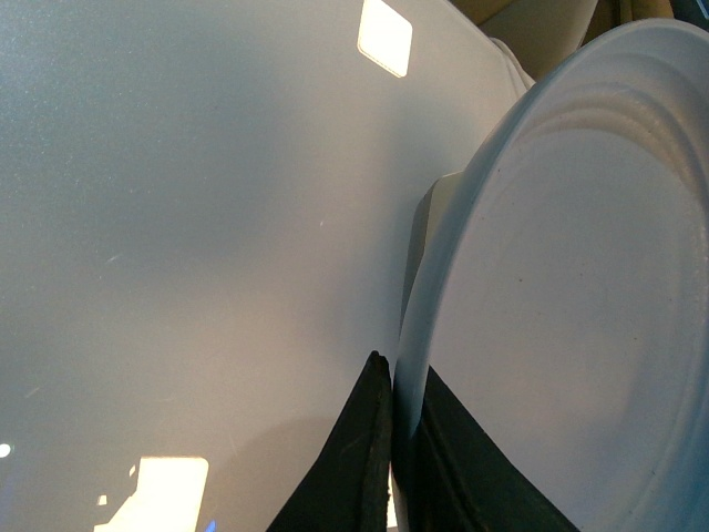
Question: Could you work out the distance between point [63, 357] and the glossy white table seen at [189, 222]? Roughly is fine.
Answer: 12 centimeters

Question: Is the glossy white table seen at [189, 222] at less than 70 centimeters from the camera?
Answer: Yes

Question: Distance of point [606, 470] from the lens? Roughly is fine.
Answer: 16 centimeters

Question: Estimate how far from the lens point [553, 173] is. Roughly is fine.
Answer: 13 centimeters

Question: Give the depth of point [152, 427] relative to the camera. Roughly is fine.
Answer: 30 centimeters

Question: How far off is point [54, 94] from whoever took this picture? Roughly is fine.
Answer: 28 centimeters

Question: How far off is point [63, 357] from whoever took this picture? Roughly is fine.
Answer: 27 centimeters

Question: How far does point [54, 94] sit from point [152, 427]? Roughly is fine.
Answer: 23 centimeters

